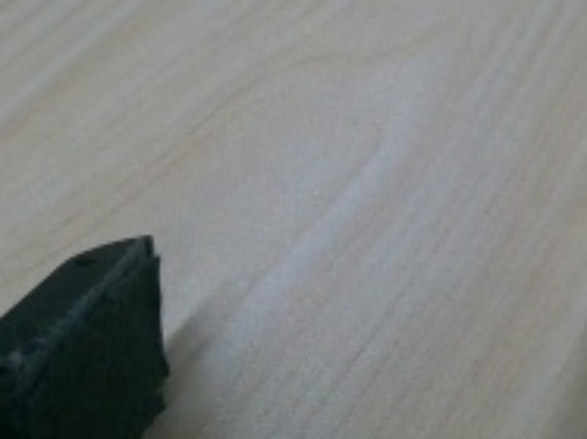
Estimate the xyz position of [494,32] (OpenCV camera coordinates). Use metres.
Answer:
(0.040, -0.037, 0.134)

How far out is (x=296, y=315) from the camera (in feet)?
0.35

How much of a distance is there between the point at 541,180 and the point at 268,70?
56 millimetres

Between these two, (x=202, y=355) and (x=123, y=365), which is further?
(x=202, y=355)

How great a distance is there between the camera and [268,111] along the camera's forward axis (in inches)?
5.06

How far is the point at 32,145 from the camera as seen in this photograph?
0.13 m

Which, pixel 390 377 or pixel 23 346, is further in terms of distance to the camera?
pixel 390 377

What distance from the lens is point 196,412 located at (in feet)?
0.33

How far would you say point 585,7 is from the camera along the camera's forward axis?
135 mm

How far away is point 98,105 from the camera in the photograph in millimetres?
132

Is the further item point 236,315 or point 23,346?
point 236,315

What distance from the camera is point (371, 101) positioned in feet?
0.42

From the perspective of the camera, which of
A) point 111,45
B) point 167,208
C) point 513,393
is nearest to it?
point 513,393

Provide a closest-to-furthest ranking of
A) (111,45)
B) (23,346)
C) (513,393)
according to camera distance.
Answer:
1. (23,346)
2. (513,393)
3. (111,45)

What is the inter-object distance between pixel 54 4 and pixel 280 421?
0.10 meters

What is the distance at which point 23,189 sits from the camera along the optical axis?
0.408ft

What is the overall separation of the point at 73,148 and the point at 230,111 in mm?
29

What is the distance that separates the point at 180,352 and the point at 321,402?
0.02 meters

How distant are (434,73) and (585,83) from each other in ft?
0.10

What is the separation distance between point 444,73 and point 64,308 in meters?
0.09

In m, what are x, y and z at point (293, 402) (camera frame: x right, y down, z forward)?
(0.000, 0.027, 0.101)

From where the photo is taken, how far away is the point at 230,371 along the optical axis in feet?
0.34

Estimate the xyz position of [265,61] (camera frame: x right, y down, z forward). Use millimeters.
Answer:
(-5, -31, 135)
